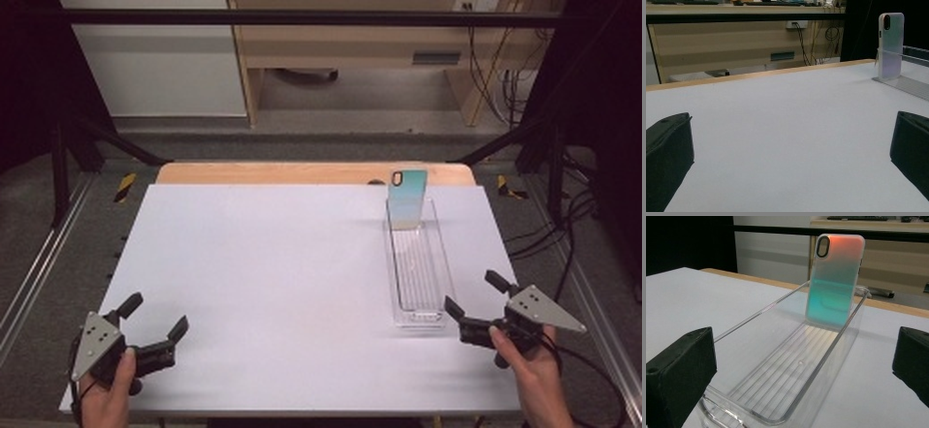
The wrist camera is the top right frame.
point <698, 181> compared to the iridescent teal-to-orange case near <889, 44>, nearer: point <698, 181>
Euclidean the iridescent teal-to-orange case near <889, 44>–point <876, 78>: 8 centimetres
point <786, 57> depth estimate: 172 centimetres
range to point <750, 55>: 157 centimetres
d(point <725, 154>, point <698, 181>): 5 centimetres
